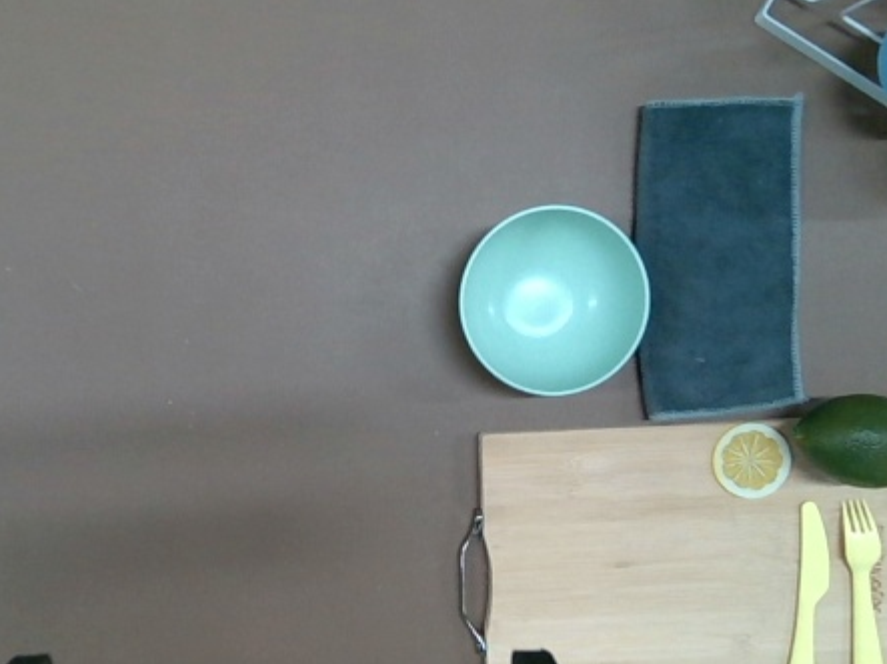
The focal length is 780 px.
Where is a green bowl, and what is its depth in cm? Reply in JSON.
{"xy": [553, 301], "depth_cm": 58.4}
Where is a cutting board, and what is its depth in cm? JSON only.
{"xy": [637, 571], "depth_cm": 59.7}
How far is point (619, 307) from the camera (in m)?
0.561
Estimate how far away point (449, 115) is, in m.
0.585
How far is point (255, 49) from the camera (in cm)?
58.4
